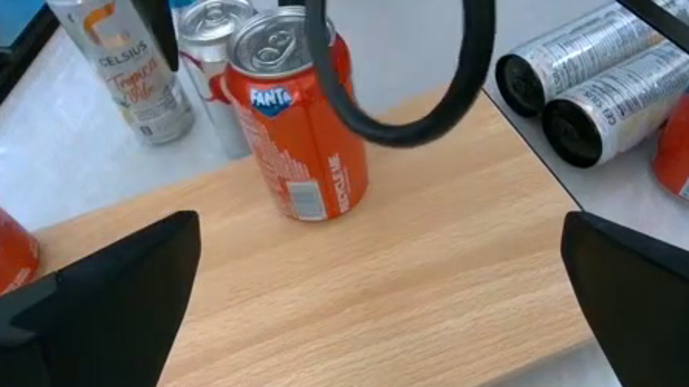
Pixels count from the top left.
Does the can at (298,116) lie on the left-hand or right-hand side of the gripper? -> I'm going with left.
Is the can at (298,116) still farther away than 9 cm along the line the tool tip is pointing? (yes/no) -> Yes
